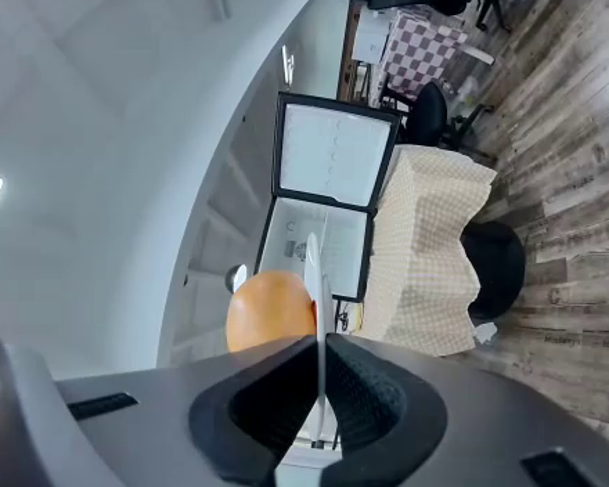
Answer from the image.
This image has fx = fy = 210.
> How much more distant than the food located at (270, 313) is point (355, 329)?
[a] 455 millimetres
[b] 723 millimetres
b
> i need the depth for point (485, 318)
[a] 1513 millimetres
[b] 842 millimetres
b
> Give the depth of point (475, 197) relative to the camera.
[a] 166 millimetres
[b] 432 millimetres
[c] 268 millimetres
b
